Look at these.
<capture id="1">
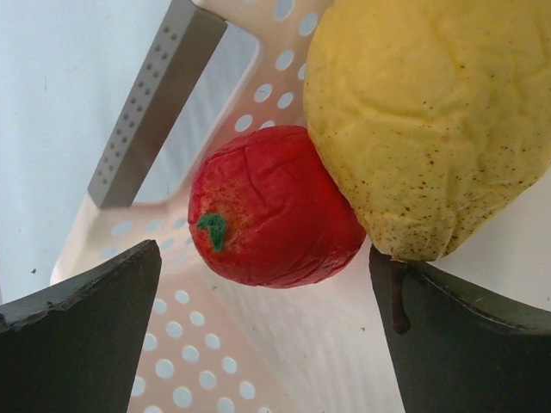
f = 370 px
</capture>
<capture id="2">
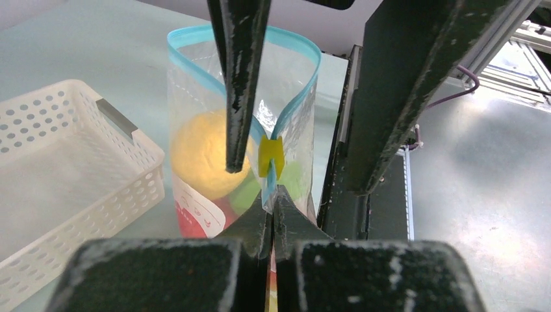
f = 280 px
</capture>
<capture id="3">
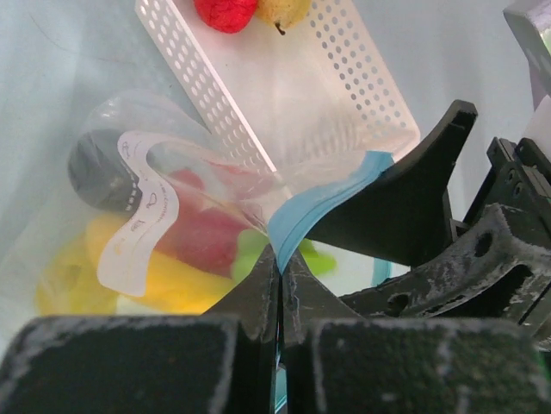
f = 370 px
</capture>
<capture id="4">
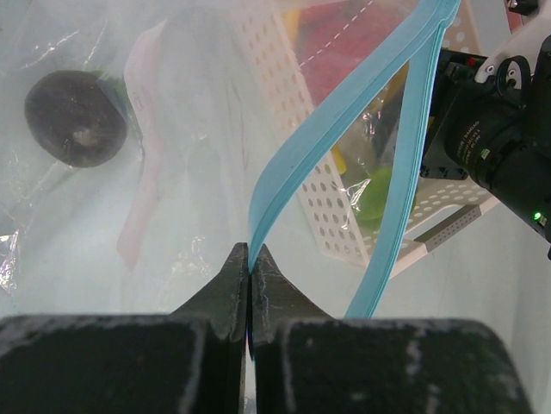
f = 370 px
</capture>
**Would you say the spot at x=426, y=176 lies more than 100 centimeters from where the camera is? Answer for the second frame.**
no

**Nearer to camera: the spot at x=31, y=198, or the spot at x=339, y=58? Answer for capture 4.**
The nearer one is the spot at x=31, y=198.

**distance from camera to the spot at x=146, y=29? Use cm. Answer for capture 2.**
Looks like 65.9 centimeters.

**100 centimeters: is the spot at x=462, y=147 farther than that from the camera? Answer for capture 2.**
no

